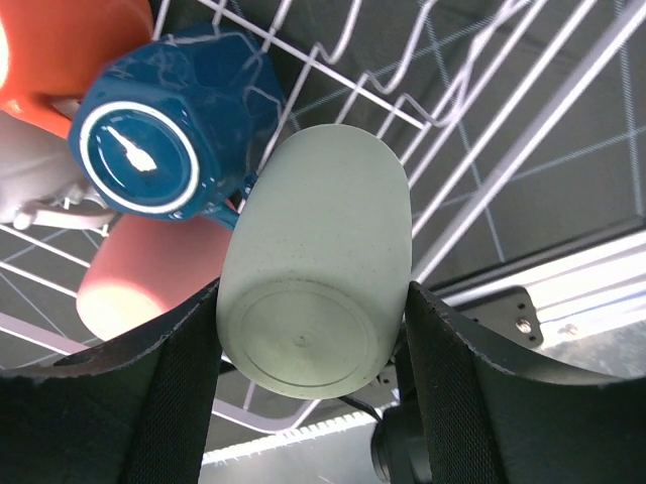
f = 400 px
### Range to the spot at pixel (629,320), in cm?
34.6 centimetres

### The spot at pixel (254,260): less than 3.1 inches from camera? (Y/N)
N

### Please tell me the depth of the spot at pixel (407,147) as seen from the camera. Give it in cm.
28.3 centimetres

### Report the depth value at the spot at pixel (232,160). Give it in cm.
16.8 centimetres

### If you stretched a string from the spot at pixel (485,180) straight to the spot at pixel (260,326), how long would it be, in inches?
9.3 inches

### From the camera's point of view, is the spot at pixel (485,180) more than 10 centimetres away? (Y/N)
Y

